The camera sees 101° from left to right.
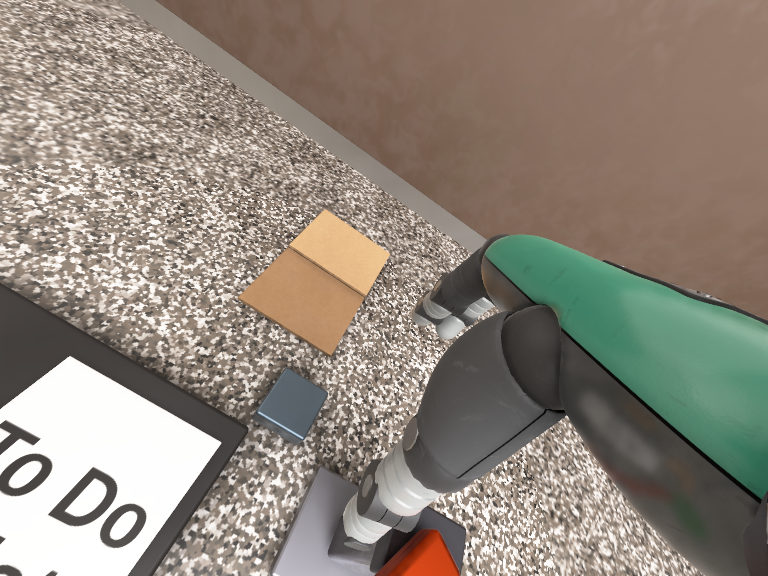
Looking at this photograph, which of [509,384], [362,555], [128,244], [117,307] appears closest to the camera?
[509,384]

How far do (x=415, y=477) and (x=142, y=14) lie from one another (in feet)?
6.688

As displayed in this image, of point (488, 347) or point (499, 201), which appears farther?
point (499, 201)

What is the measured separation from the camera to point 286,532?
0.255 meters

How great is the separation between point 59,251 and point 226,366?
0.606 feet

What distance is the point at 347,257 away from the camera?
1.456ft

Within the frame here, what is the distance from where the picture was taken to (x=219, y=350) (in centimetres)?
31.0

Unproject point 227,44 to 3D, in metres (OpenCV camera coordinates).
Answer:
(-0.315, -0.490, 0.638)

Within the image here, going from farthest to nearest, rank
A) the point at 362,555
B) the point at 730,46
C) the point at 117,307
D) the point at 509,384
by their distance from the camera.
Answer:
the point at 730,46 → the point at 117,307 → the point at 362,555 → the point at 509,384

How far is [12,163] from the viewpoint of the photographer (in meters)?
0.316

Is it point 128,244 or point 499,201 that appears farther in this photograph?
point 499,201

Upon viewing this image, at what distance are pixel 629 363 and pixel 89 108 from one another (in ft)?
1.912

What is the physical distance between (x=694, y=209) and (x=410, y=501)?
2.338 feet

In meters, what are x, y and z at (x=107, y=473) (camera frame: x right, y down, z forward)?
(-0.186, 0.125, 0.214)

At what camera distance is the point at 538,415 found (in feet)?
0.290

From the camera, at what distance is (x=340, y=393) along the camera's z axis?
1.124 feet

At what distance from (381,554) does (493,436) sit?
0.423ft

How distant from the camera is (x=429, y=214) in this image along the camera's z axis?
4.926 ft

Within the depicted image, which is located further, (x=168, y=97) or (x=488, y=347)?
(x=168, y=97)

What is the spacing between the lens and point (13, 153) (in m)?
0.322

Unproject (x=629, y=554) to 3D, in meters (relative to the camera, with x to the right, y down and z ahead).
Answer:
(0.311, 0.338, 0.402)

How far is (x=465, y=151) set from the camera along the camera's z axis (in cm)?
61.5

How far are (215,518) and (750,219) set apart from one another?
85.0cm
